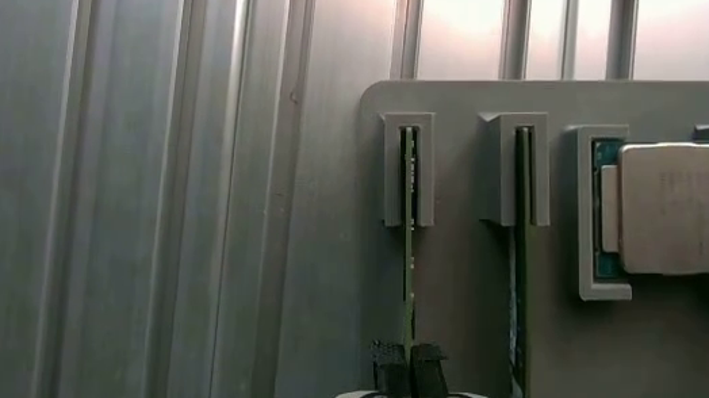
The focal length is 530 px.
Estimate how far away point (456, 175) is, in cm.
19.0
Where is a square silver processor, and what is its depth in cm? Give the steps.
Location: (677, 228)
Edge pixels: (675, 143), (677, 273)
Apparent span = √((677 - 675)² + (273 - 143)²) = 130 px
True span ≈ 4.3 cm
Depth = focal length · true span / apparent span = 530 · 4.3 / 130 = 17.5 cm
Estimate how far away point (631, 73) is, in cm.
19.8
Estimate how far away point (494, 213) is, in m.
0.176
